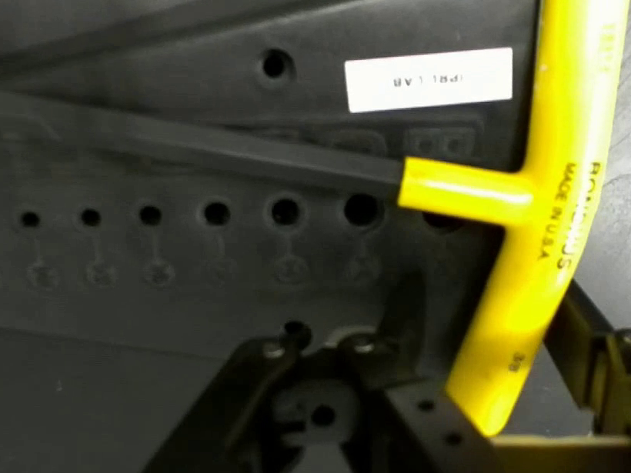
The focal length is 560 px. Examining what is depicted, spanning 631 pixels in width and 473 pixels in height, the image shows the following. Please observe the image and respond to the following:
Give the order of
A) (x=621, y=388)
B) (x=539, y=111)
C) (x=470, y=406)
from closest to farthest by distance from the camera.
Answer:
(x=621, y=388) → (x=539, y=111) → (x=470, y=406)

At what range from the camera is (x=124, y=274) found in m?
0.16

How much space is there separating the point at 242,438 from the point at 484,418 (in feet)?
0.27

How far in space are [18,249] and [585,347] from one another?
0.14m

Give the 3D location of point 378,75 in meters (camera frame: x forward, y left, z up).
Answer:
(0.136, -0.015, 0.039)

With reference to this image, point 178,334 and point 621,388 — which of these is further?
point 178,334

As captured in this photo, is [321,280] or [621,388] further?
[321,280]

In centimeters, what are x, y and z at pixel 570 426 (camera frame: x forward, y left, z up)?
(24.4, -11.5, -8.6)

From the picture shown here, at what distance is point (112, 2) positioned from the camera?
0.17 metres

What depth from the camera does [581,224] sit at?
5.17 inches

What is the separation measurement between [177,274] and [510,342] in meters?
0.09

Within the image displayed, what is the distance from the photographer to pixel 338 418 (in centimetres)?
11.7

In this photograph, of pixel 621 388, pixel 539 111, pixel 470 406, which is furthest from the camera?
pixel 470 406

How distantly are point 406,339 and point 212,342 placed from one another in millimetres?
64

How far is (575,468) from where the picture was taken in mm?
85

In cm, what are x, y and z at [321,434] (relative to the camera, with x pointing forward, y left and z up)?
(11.7, -0.1, -4.1)

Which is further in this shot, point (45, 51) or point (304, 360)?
point (45, 51)

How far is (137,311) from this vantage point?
0.530 feet

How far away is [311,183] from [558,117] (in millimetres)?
60

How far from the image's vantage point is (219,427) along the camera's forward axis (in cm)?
9.8

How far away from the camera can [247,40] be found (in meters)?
0.14

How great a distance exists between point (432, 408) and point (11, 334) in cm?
15.8

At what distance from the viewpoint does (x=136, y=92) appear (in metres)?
0.14
